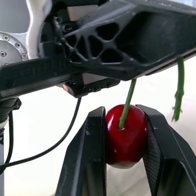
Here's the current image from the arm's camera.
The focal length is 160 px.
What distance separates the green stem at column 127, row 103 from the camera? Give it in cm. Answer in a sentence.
From the viewpoint of this photo, the green stem at column 127, row 103 is 8 cm away.
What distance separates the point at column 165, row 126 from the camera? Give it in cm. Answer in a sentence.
From the viewpoint of this photo, the point at column 165, row 126 is 7 cm away.
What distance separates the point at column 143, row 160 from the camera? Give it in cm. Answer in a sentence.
From the viewpoint of this photo, the point at column 143, row 160 is 8 cm away.
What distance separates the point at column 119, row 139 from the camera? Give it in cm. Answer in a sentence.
From the viewpoint of this photo, the point at column 119, row 139 is 7 cm away.
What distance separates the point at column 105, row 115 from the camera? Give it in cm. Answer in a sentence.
From the viewpoint of this photo, the point at column 105, row 115 is 8 cm away.
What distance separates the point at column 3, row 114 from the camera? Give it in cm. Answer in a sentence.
From the viewpoint of this photo, the point at column 3, row 114 is 20 cm away.
